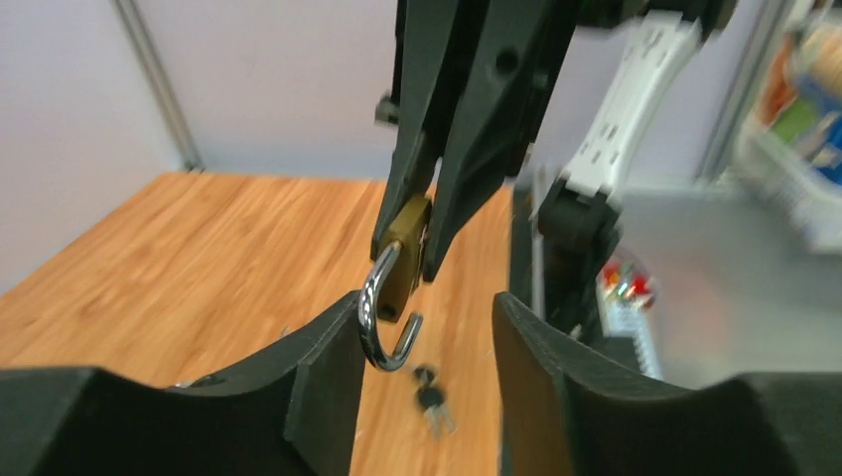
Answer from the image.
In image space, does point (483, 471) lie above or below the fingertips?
below

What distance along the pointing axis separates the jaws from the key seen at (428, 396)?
0.080 m

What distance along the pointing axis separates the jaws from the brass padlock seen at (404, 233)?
0.010 m

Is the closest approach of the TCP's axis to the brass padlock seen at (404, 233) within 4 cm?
yes

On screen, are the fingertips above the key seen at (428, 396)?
yes

